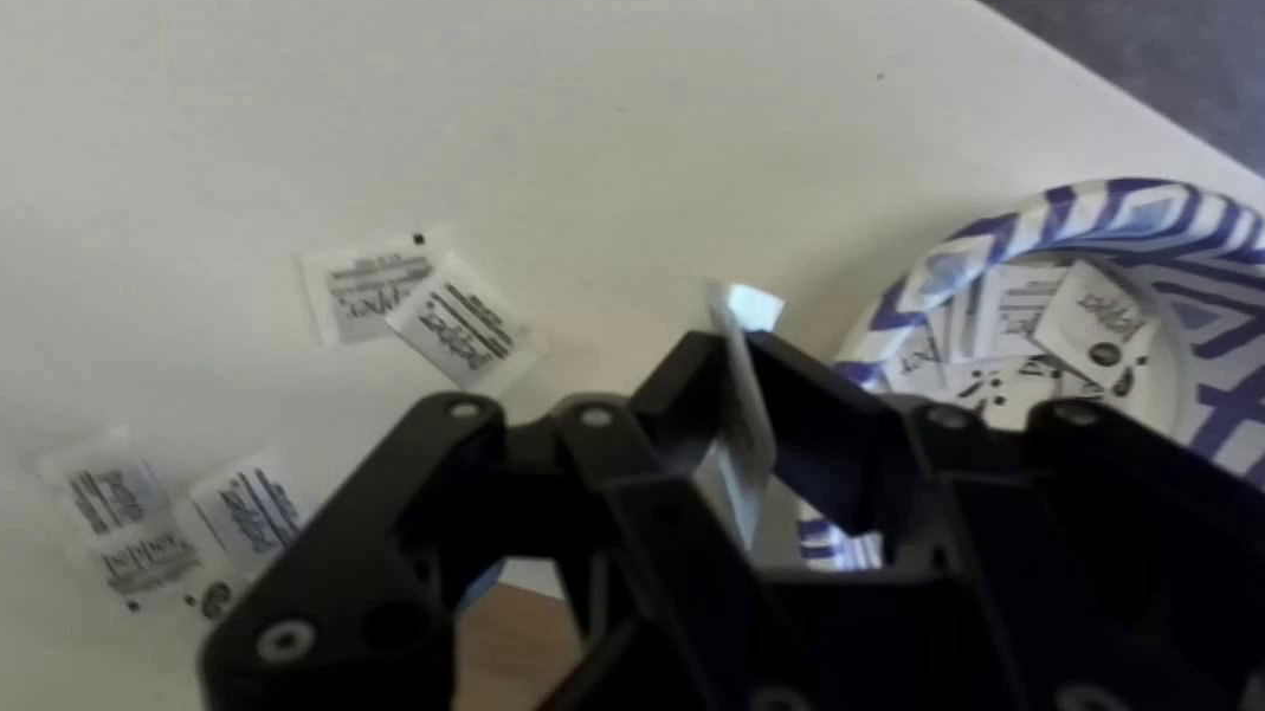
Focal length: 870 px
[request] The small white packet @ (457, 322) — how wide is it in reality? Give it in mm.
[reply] Approximately 26 mm.
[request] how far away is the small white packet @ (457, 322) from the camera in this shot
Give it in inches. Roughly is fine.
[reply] Approximately 9 in.
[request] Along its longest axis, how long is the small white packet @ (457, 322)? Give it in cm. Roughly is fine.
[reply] Approximately 4 cm.
